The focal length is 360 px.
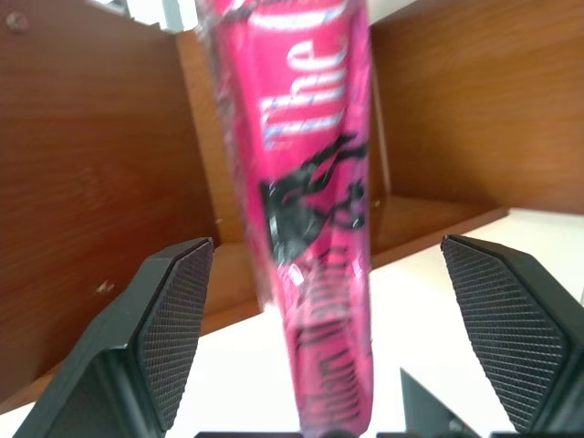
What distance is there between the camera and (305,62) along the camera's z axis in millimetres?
78

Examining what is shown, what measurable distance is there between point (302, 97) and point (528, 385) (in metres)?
0.076

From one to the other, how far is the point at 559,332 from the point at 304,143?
62 millimetres

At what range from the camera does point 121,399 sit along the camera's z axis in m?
0.063

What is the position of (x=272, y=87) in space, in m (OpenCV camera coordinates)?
(-0.004, -0.030, 0.079)

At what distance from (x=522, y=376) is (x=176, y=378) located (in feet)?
0.237

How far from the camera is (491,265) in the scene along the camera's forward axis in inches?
3.32

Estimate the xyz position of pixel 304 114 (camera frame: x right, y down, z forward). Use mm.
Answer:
(3, -24, 81)

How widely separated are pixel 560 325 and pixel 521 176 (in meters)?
0.207

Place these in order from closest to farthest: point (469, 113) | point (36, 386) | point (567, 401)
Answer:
point (567, 401) → point (36, 386) → point (469, 113)

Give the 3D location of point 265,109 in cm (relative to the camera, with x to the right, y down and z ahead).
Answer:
(-0.6, -2.5, 8.1)

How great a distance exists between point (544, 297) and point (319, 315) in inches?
1.96

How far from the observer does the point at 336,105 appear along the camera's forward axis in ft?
0.269

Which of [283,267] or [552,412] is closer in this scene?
[552,412]

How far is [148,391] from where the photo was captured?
0.214ft

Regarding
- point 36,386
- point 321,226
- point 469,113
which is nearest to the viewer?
point 321,226

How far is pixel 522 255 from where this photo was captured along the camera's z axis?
83mm

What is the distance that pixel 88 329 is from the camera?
0.215 ft

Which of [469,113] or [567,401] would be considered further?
[469,113]

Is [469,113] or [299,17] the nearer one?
[299,17]

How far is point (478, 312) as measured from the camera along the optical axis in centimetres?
9.0

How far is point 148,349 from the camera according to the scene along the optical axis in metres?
0.065
